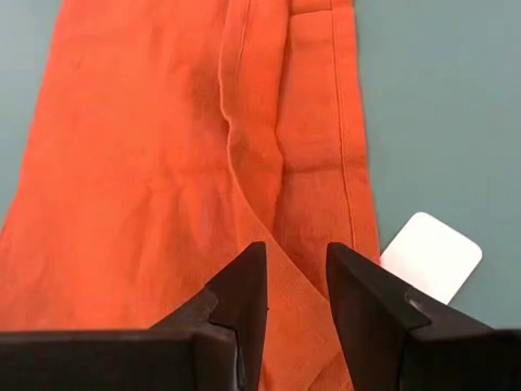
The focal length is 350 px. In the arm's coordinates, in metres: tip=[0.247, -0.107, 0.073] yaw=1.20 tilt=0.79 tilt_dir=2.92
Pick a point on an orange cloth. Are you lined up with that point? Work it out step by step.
Orange cloth: at (193, 158)
Going straight down, the gripper lands at: (306, 299)
Offset right in the picture ≈ -0.064 m
Offset up in the picture ≈ 0.082 m
Picture right, in the arm's axes = (cos(yaw), sin(yaw)) = (cos(1.20), sin(1.20)) = (0.362, 0.932)
Picture up, in the arm's axes = (-sin(yaw), cos(yaw)) = (-0.932, 0.362)
Move = offset right × picture right + offset up × picture up = -0.064 × (0.362, 0.932) + 0.082 × (-0.932, 0.362) = (-0.100, -0.030) m
New position = tip + move = (0.247, -0.107) + (-0.100, -0.030) = (0.147, -0.137) m
Length of the move = √((-0.100)² + (-0.030)²) = 0.104 m
Lined up (within 0.02 m)? 0.104 ≥ 0.02, so no
